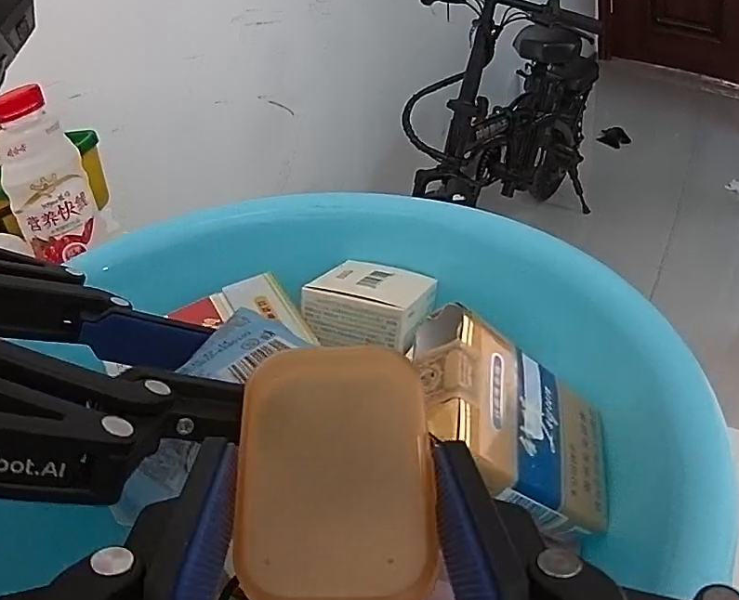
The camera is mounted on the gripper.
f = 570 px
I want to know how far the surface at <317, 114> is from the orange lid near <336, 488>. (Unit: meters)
1.316 m
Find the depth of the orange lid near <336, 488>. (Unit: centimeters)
10.8 cm
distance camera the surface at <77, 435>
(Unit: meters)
0.097 m
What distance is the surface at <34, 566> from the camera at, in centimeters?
19.2 cm
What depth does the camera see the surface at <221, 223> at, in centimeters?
29.4 cm
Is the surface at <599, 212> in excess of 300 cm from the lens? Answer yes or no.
no
